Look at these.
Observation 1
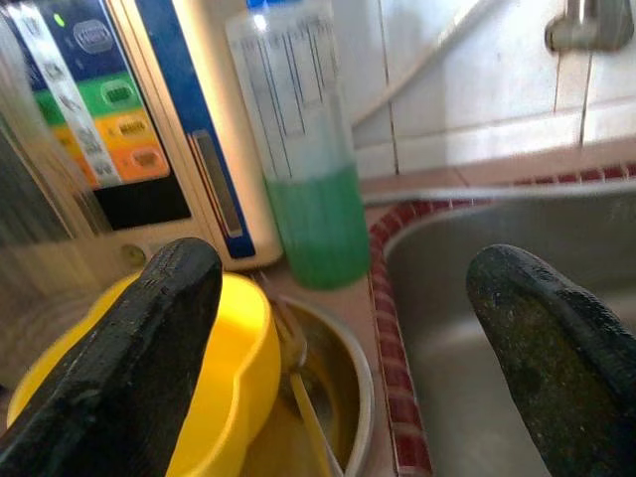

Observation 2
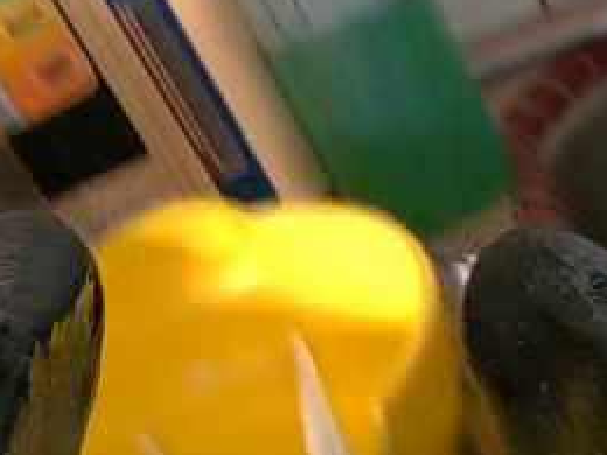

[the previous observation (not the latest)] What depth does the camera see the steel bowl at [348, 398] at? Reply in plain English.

The camera is 177mm from the steel bowl at [348, 398].

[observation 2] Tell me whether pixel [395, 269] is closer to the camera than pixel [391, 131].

Yes

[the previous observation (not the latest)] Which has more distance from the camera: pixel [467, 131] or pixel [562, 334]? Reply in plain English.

It's pixel [467, 131].

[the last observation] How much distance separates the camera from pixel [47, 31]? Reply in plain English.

317mm from the camera.

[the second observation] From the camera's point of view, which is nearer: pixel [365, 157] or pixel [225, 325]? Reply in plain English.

Closer: pixel [225, 325]

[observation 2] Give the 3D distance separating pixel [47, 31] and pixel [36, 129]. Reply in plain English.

Straight line: 38mm.

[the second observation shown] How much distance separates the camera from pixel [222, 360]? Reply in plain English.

Pixel [222, 360] sits about 260mm away.

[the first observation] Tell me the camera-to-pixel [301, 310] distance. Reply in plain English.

It's 222mm away.

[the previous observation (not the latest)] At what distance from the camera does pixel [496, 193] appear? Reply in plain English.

361mm or so.

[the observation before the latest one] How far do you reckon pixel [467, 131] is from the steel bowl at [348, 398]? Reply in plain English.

That's roughly 334mm.

